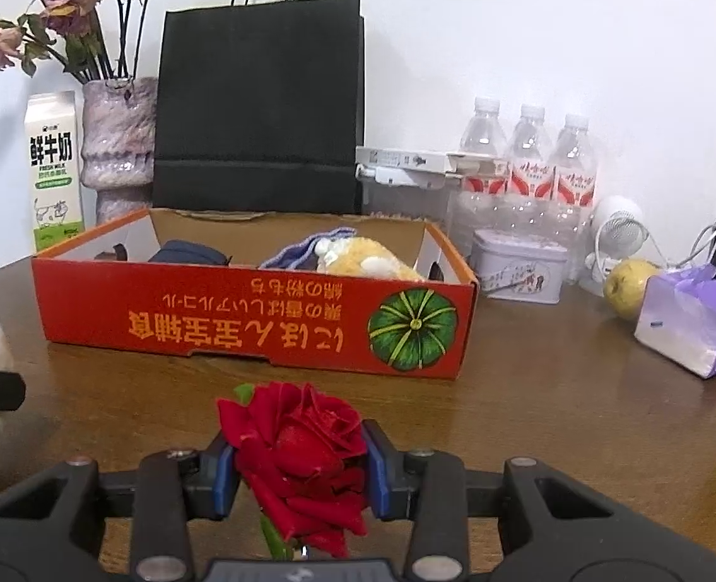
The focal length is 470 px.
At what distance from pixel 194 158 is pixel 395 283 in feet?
1.176

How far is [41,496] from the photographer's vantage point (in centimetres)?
6.7

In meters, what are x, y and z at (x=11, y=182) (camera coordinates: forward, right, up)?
(0.692, -0.642, 0.219)

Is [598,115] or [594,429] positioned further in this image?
[598,115]

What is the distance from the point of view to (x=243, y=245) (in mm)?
524

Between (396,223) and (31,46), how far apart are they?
0.535 m

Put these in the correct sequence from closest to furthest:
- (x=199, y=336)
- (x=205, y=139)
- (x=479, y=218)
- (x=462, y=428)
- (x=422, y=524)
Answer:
1. (x=422, y=524)
2. (x=462, y=428)
3. (x=199, y=336)
4. (x=205, y=139)
5. (x=479, y=218)

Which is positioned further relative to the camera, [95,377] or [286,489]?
[95,377]

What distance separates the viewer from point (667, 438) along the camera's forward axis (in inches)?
10.33

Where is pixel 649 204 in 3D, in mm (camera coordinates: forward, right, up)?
(584, 430, 131)

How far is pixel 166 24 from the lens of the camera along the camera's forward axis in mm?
487

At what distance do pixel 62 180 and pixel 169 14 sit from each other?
261 mm

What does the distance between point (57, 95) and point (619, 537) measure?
0.711 m

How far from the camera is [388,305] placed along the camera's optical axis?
0.303m

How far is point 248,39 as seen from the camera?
0.487 m

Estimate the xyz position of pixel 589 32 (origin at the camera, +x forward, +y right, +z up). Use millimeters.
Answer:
(525, 332, 360)

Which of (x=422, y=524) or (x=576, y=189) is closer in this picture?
(x=422, y=524)

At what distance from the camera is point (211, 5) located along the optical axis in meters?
0.572

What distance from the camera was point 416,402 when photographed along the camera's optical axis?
294 millimetres

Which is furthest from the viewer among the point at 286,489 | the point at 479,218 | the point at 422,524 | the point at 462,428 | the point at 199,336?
the point at 479,218

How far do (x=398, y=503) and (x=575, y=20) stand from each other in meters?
0.672

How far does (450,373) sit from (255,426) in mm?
225

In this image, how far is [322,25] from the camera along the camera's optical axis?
46.7cm
